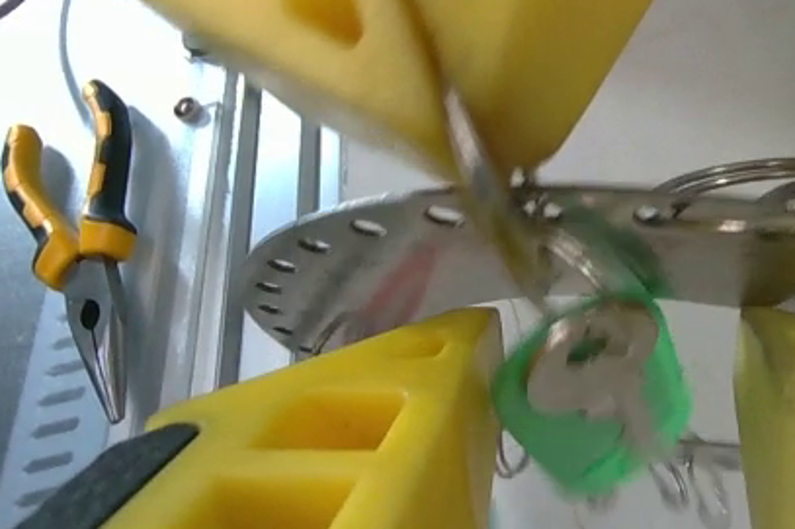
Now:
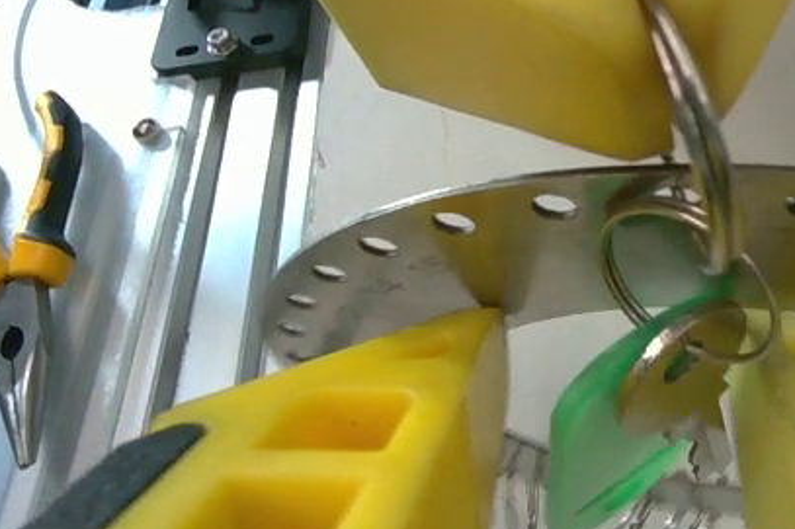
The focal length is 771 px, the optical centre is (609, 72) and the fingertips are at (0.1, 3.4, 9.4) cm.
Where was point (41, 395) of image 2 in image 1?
[122, 359]
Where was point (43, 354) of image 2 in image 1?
[119, 322]
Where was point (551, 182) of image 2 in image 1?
[438, 198]
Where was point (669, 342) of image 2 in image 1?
[563, 337]
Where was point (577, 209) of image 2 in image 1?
[463, 219]
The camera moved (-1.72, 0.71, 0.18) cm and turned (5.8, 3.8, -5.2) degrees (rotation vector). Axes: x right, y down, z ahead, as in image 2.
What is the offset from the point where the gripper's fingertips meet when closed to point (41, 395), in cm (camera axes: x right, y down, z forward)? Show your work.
Match in image 1: (122, 359)
Lens distortion: small
Corrected for the turn = (122, 359) rotated by (-5.8, -3.8, 5.2) degrees = (-7, 415)
Shift in x = -7 - 41 = -48 px
Pixels from centre = -7 - 609 = -616 px
Depth = (focal length × move right - pixels from centre × move ahead) / shift = (771 × (-1.72) - (-616) × 0.18) / (-48) = (-1326.12 - (-110.88)) / (-48) = -1215.24 / (-48) = 25.3 cm
Right of the camera ≈ -18.9 cm
Down from the camera ≈ 10.8 cm
Offset = (right, down, depth) - fingertips = (-18.9, 10.8, 25.3) - (0.1, 3.4, 9.4) = (-19.0, 7.4, 15.9) cm
Would the fingertips close on that exact spot? no
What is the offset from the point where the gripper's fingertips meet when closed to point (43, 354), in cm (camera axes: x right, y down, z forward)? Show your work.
Match in image 1: (119, 322)
Lens distortion: small
Corrected for the turn = (119, 322) rotated by (-5.8, -3.8, 5.2) degrees = (-3, 373)
Shift in x = -3 - 43 = -46 px
Pixels from centre = -3 - 609 = -612 px
Depth = (focal length × move right - pixels from centre × move ahead) / shift = (771 × (-1.72) - (-612) × 0.18) / (-46) = (-1326.12 - (-110.16)) / (-46) = -1215.96 / (-46) = 26.4 cm
Right of the camera ≈ -19.6 cm
Down from the camera ≈ 9.8 cm
Offset = (right, down, depth) - fingertips = (-19.6, 9.8, 26.4) - (0.1, 3.4, 9.4) = (-19.7, 6.4, 17.0) cm
Would the fingertips close on that exact spot? no
